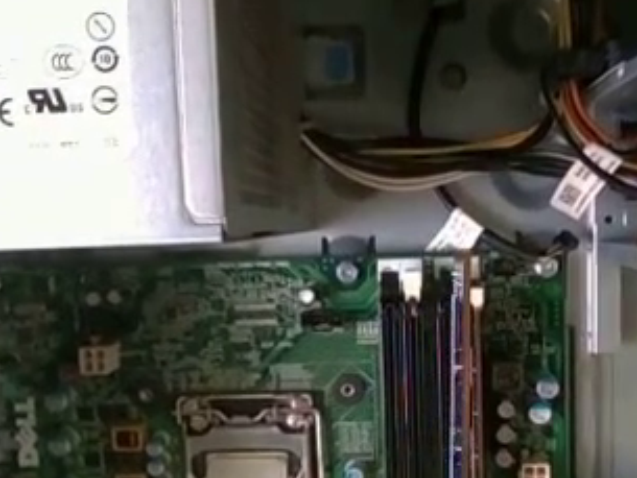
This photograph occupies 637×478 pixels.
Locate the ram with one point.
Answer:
[473, 403]

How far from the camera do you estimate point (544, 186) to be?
0.307m

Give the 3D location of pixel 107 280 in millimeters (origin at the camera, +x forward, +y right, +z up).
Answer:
(312, -77, -16)

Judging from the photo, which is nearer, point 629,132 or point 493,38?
point 629,132

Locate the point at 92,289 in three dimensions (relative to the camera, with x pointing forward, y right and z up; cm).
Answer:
(31.3, -8.3, -1.9)

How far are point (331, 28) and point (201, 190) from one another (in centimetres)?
16.6

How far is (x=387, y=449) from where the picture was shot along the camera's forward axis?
0.972 feet

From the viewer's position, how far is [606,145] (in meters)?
0.265

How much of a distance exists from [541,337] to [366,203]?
82 millimetres

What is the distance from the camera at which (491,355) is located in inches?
11.68

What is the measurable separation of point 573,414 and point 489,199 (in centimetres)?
8.9

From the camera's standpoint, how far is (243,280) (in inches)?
12.09

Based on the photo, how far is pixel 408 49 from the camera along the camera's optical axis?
308mm

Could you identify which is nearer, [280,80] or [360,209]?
[280,80]

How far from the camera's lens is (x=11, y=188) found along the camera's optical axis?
16.5cm

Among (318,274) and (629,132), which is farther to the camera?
(318,274)

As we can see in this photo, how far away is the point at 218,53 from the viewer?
0.532ft
